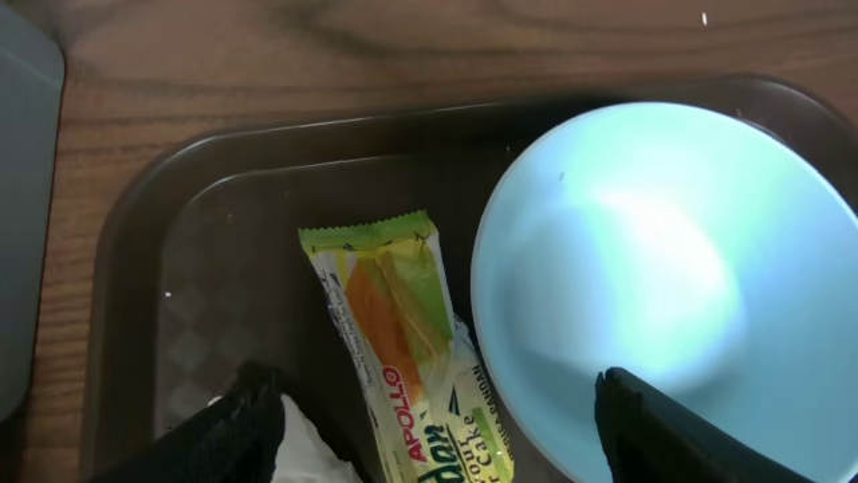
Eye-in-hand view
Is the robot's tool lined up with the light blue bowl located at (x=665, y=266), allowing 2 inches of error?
nope

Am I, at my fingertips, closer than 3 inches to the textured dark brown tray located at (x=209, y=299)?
nope

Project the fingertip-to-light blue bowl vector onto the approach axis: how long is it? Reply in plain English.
About 3.1 inches.

